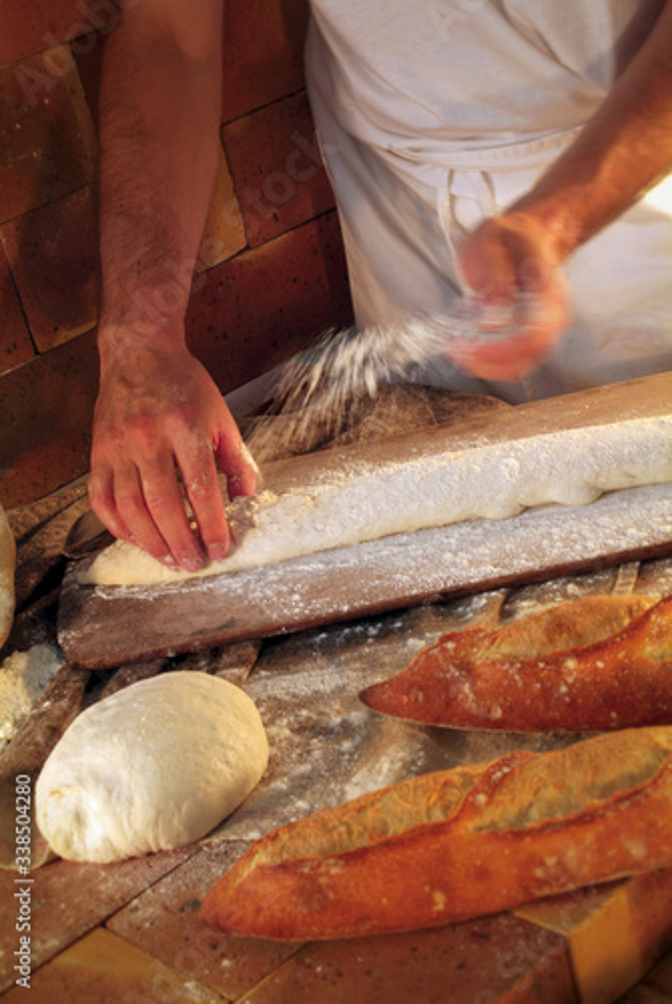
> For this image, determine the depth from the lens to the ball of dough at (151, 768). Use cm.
102.9 centimeters
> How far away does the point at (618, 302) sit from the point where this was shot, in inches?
60.6 inches
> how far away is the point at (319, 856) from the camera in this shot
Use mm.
921 millimeters
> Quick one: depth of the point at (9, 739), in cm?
116.3 centimeters
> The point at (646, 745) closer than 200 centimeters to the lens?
yes
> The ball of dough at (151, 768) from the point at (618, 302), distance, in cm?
74.1 centimeters
